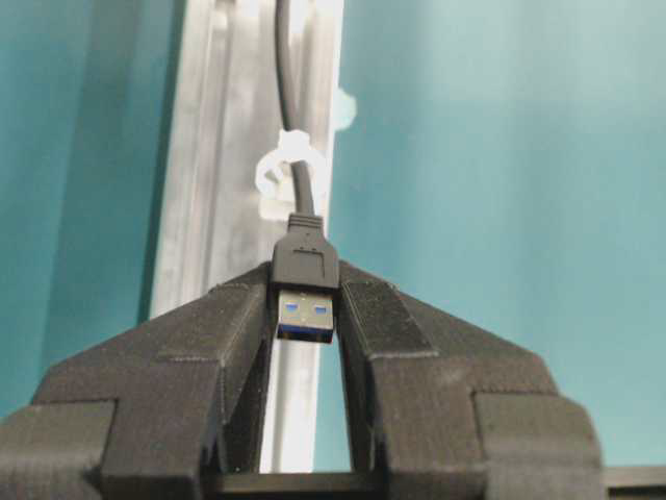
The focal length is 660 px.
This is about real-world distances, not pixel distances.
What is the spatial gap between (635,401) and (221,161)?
0.188 m

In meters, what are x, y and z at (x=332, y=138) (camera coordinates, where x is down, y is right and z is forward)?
(-0.044, 0.005, 0.271)

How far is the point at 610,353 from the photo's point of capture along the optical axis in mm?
266

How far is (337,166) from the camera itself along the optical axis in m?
0.272

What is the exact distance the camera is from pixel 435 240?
27.0cm

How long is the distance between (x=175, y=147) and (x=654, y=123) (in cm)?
20.5

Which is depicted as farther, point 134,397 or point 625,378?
point 625,378

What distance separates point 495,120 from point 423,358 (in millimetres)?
217

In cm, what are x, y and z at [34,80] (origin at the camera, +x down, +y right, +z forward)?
(-6.7, -11.7, 27.0)

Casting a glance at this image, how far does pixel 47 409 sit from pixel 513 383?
56 millimetres

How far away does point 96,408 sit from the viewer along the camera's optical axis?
0.254 ft

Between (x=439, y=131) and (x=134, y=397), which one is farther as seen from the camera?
(x=439, y=131)

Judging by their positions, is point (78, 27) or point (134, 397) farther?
point (78, 27)

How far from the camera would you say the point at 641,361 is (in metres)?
0.266

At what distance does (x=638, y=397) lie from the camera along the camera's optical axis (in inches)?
10.36

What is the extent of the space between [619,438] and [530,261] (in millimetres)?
77

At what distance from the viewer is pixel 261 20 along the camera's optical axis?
0.267 metres

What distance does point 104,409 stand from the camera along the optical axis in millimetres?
77

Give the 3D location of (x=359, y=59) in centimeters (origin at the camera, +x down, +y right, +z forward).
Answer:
(-7.9, 1.7, 28.3)

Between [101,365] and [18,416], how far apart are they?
1.3 cm

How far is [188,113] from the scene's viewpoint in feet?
0.828
